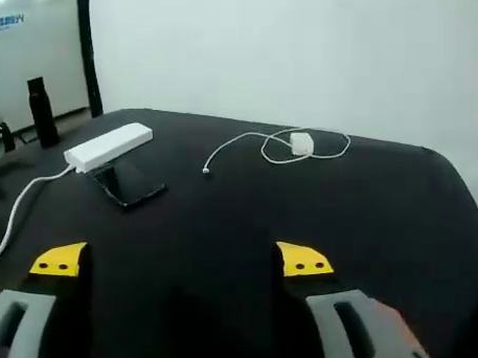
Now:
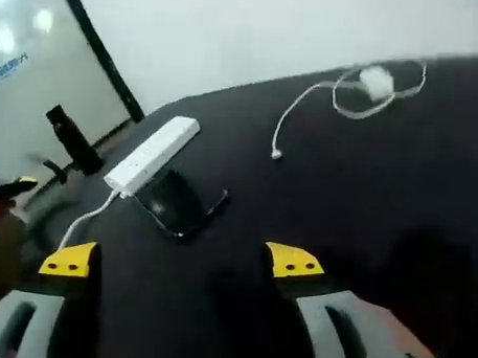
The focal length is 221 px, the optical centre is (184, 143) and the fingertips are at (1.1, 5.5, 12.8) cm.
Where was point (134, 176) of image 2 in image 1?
[92, 158]
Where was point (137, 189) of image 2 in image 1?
[91, 169]
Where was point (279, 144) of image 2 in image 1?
[210, 166]
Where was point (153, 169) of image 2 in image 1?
[108, 157]
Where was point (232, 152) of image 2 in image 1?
[173, 161]
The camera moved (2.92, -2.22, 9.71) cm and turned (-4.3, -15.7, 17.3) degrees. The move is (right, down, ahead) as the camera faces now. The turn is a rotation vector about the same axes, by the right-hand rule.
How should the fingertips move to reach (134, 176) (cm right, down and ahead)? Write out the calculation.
Same point in image 1: (92, 158)
Lens distortion: too large to triangulate
Estimated depth ≈ 35.8 cm
Right of the camera ≈ -8.4 cm
Down from the camera ≈ 5.4 cm
Offset = (right, down, depth) − fingertips = (-8.4, 5.4, 35.8) − (1.1, 5.5, 12.8) = (-9.5, -0.1, 23.0) cm
Is that point where the fingertips would close? no
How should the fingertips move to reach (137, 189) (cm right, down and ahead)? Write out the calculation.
Same point in image 1: (91, 169)
Lens distortion: too large to triangulate
Estimated depth ≈ 36.1 cm
Right of the camera ≈ -8.0 cm
Down from the camera ≈ 7.8 cm
Offset = (right, down, depth) − fingertips = (-8.0, 7.8, 36.1) − (1.1, 5.5, 12.8) = (-9.1, 2.3, 23.3) cm
Is that point where the fingertips would close? no
